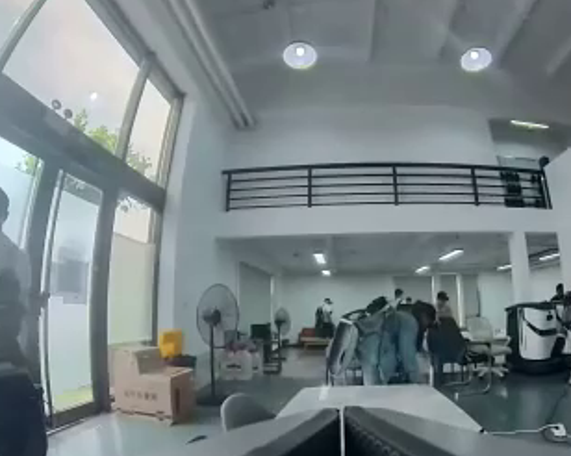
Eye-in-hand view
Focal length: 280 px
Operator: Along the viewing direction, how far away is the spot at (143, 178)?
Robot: 3.362 m.
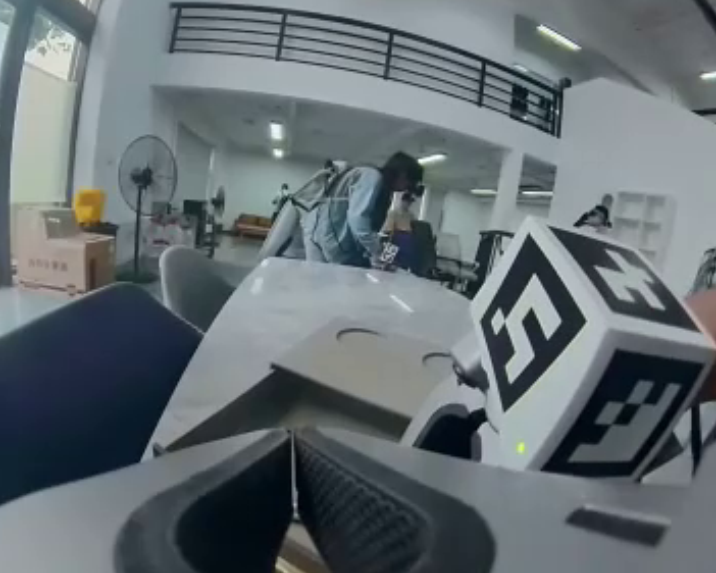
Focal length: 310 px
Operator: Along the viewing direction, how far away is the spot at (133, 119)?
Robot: 2.588 m.
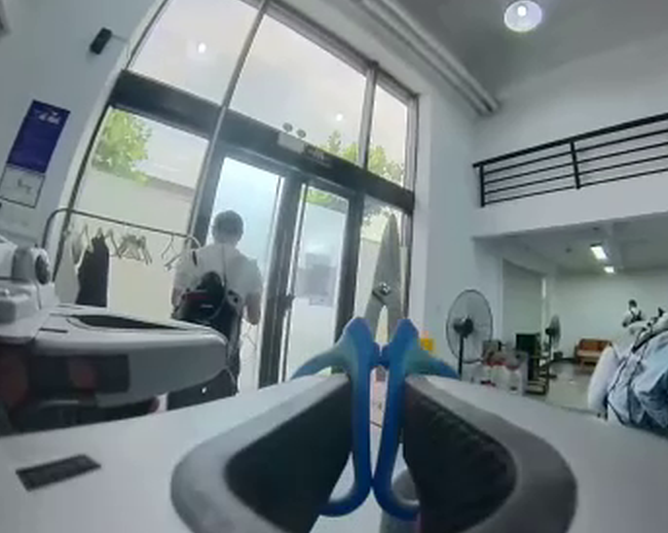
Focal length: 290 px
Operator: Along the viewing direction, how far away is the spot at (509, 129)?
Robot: 3.664 m.
